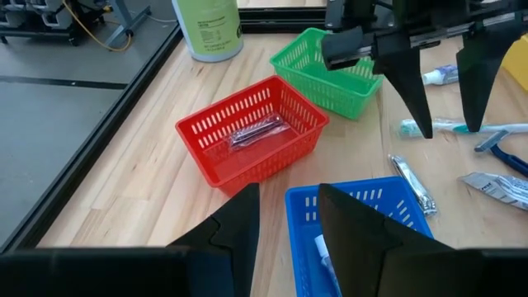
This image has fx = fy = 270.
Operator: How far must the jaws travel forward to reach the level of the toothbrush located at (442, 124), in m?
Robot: About 0.243 m along the axis.
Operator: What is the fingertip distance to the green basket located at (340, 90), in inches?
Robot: That's about 10.7 in.
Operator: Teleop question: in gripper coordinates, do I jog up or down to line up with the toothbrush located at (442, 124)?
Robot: To aim directly at the toothbrush located at (442, 124), the end effector must shift, in its own frame, down.
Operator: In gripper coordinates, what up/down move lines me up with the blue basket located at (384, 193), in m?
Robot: The up/down offset of the blue basket located at (384, 193) from the tool axis, in the gripper's own frame, is 0.070 m down.
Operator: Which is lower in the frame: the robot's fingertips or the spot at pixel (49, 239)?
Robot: In the frame, the spot at pixel (49, 239) appears lower than the robot's fingertips.
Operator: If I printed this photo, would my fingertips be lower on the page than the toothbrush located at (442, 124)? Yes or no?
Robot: Yes.
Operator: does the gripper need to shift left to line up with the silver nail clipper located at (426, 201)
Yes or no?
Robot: no
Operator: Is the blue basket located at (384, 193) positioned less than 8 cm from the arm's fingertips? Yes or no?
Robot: no
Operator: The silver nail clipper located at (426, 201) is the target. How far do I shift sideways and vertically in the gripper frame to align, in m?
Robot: The gripper should go 0.156 m to the right and 0.089 m down.
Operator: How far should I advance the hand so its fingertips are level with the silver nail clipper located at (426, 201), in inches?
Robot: Approx. 5.7 in.
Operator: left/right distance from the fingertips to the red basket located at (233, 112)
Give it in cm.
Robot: Around 5.4 cm to the left.
